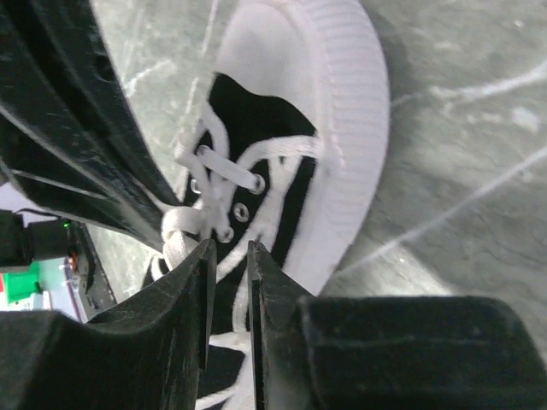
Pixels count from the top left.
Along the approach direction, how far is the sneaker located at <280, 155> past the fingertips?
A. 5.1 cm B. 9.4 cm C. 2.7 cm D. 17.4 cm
C
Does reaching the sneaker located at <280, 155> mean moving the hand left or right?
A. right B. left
A
